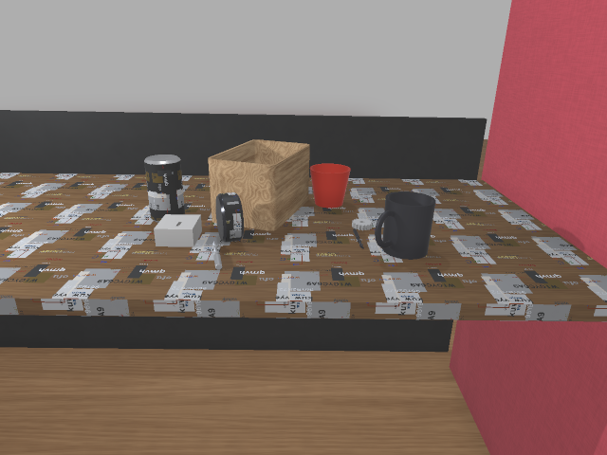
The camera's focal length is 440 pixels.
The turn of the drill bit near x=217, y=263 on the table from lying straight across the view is 76°.
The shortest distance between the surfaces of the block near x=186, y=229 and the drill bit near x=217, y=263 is 3.3 cm.
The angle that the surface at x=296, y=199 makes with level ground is 90°.
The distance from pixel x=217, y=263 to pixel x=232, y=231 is 8.2 cm.
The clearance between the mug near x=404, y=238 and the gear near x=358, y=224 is 6.3 cm.
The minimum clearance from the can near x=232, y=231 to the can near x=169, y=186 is 9.9 cm.
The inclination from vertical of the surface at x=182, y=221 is 87°.
